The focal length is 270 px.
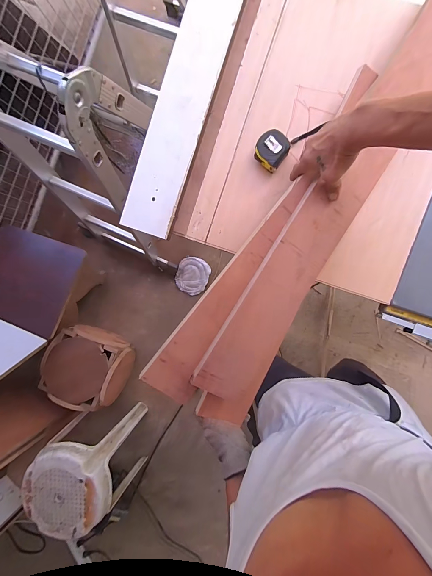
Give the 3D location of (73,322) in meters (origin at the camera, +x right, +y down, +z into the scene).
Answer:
(-0.685, 0.163, 1.299)

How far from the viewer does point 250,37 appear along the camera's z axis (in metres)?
0.545

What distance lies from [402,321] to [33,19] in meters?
1.528

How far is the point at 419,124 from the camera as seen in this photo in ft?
0.947

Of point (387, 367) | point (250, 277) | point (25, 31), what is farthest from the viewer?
point (387, 367)

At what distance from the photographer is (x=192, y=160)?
579mm

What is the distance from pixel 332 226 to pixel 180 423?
1.264 meters

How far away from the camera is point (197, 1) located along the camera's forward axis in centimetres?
52.9

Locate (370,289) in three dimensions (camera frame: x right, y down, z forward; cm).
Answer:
(31.0, 0.2, 54.4)

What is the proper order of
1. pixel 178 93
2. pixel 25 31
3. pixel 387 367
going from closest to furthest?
pixel 178 93 → pixel 25 31 → pixel 387 367

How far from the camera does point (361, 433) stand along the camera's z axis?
37.1cm

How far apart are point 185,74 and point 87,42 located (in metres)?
1.063

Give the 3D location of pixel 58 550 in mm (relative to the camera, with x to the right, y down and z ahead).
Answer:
(-847, 1409, 1455)

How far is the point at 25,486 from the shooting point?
98.7 cm

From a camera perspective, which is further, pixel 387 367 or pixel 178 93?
pixel 387 367

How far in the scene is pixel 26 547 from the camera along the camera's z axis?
4.747 ft

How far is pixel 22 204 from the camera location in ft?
4.297

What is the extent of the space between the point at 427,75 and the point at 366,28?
0.170 meters

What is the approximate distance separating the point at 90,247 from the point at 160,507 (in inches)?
56.16

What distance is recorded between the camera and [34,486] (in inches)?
38.73

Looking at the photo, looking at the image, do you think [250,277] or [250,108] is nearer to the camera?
[250,277]

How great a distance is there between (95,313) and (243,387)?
120.1cm

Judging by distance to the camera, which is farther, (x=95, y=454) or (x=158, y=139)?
(x=95, y=454)
